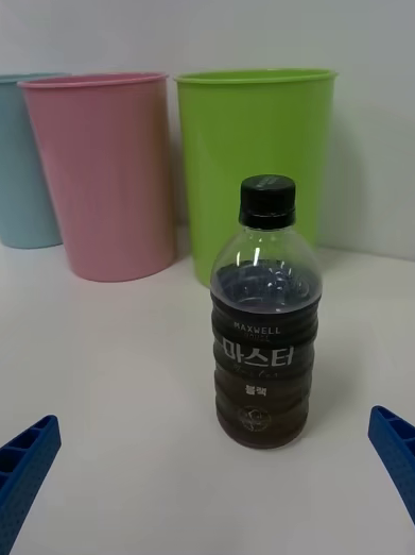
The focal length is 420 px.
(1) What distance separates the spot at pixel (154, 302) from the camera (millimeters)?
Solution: Approx. 475 millimeters
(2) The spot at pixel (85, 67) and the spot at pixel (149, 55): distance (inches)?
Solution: Approx. 4.5 inches
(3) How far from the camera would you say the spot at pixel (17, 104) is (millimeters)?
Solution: Approx. 532 millimeters
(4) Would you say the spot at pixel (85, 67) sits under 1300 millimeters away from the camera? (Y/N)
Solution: Y
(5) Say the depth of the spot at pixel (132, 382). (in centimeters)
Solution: Approx. 35.9 centimeters
